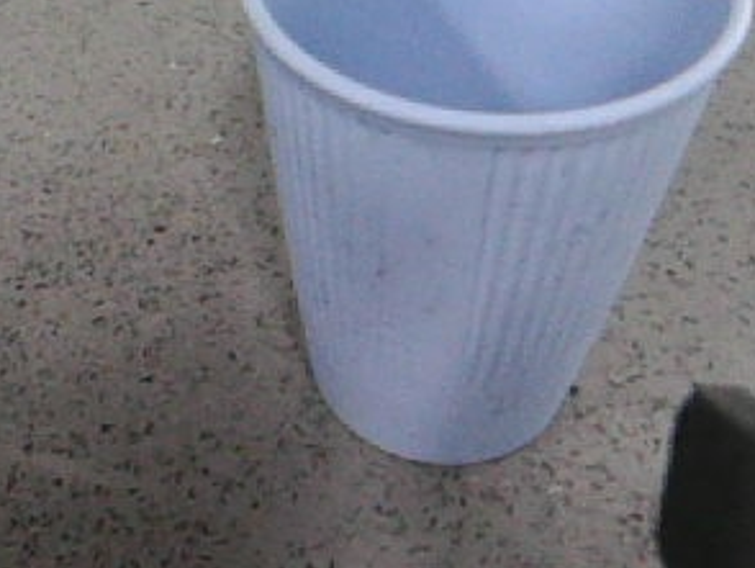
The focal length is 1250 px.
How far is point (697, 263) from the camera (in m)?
0.297
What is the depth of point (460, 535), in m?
0.247
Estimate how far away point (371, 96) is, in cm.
18.3
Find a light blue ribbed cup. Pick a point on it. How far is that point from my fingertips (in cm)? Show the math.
Where the fingertips would meet: pixel (212, 492), depth ≈ 11.7 cm
Light blue ribbed cup: pixel (499, 24), depth ≈ 24.9 cm
Ahead = object depth − fingertip depth = 24.9 − 11.7 = 13.2 cm
Right of the fingertips ≈ 5.8 cm
Down from the fingertips ≈ -5.7 cm
Total distance = √(ahead² + right² + down²) = √(13.2² + 5.8² + (-5.7)²) = 15.5 cm
